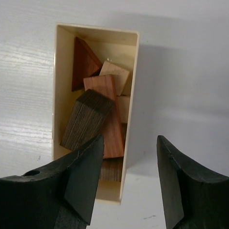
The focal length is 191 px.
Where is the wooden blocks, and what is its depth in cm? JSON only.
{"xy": [98, 104], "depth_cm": 18.0}
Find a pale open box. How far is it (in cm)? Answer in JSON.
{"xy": [55, 96], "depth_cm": 17.7}
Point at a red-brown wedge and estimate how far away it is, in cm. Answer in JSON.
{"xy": [82, 60], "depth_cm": 20.6}
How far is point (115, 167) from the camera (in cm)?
20.4
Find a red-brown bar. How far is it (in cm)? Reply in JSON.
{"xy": [112, 121], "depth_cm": 20.2}
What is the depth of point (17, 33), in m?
0.234
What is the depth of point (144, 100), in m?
0.246
